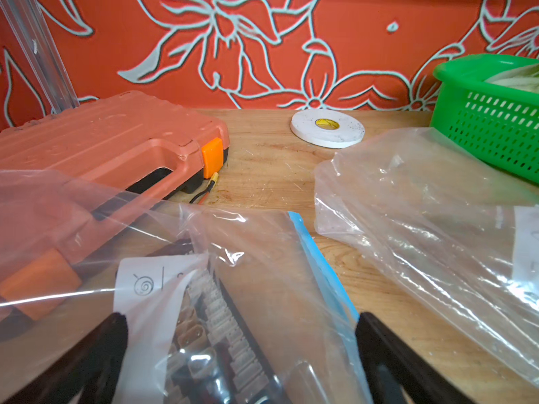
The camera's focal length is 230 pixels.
**Question:** I want to touch the green basket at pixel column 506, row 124. How should I move, in my own frame?
A. left 339 millimetres, up 33 millimetres, forward 236 millimetres
B. right 339 millimetres, down 33 millimetres, forward 236 millimetres
C. right 339 millimetres, up 33 millimetres, forward 236 millimetres
D. left 339 millimetres, down 33 millimetres, forward 236 millimetres
**Answer:** C.

